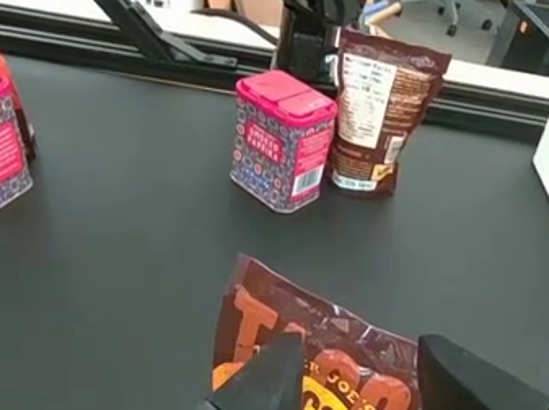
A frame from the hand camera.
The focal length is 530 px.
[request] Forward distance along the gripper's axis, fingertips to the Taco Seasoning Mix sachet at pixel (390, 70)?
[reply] 11.8 in
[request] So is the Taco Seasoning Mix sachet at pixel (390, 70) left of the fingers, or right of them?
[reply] right
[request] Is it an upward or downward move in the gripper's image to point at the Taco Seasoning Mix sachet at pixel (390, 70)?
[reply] up
